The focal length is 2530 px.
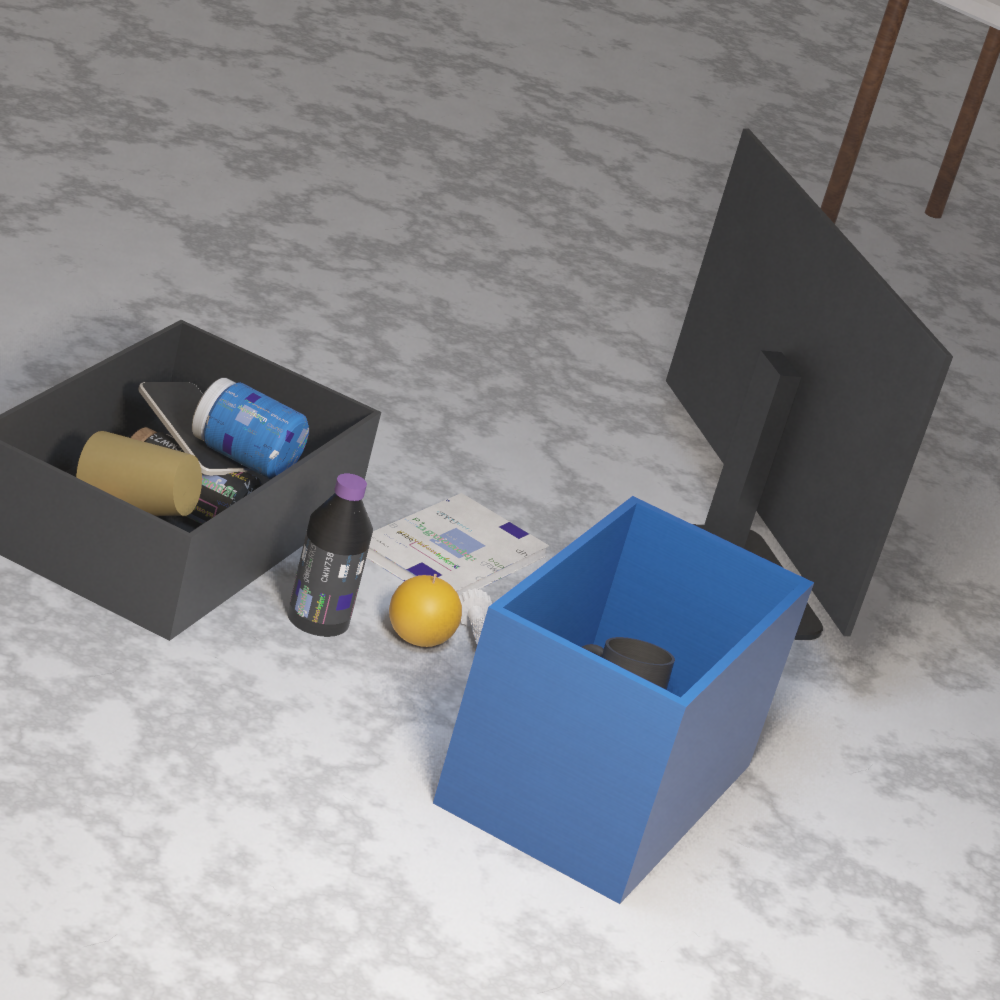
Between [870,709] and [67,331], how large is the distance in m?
1.04

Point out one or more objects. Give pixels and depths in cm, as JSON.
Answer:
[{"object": "book", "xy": [455, 545], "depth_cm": 273.5}, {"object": "bottle", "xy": [332, 561], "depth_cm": 250.1}]

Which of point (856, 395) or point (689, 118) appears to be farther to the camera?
point (689, 118)

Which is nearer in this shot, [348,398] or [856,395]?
[856,395]

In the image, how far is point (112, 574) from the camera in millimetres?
2475

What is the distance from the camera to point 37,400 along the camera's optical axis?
2.58 meters

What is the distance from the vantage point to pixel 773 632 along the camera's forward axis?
2.36 m

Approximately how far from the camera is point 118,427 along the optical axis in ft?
9.07

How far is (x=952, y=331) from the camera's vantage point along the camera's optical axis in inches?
142.88

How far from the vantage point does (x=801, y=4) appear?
15.932 feet

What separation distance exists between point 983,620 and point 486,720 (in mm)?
844

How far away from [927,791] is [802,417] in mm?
413

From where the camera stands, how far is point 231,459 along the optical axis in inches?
104.34

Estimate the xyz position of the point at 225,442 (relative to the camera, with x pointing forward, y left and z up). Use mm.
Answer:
(2608, 283, 59)

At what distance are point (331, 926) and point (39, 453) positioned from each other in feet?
2.32

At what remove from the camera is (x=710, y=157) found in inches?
157.79

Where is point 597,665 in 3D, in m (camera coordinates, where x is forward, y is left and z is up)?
(2.207, -0.085, -0.144)

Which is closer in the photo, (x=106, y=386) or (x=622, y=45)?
(x=106, y=386)
